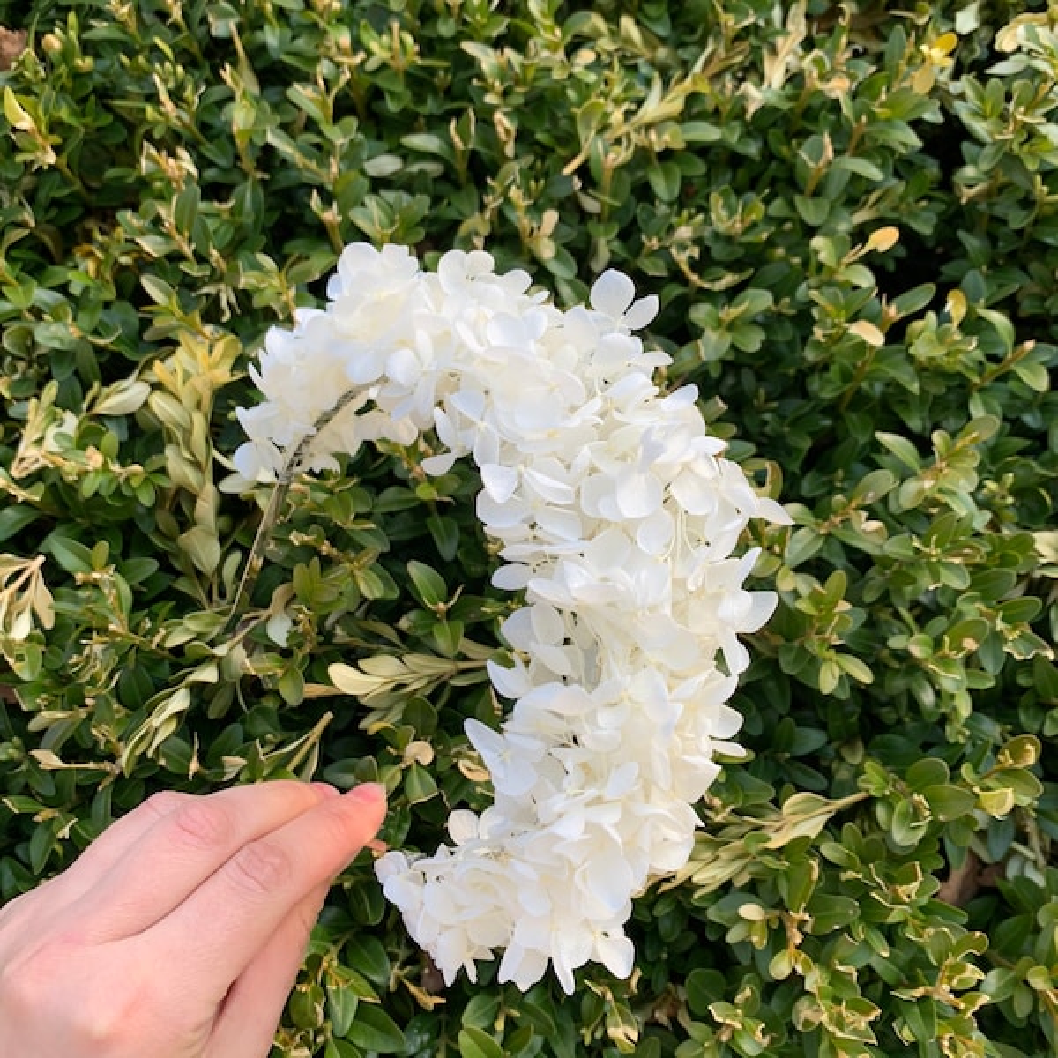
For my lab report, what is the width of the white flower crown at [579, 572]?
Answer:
13.9 cm
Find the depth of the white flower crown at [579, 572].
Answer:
39.1 cm
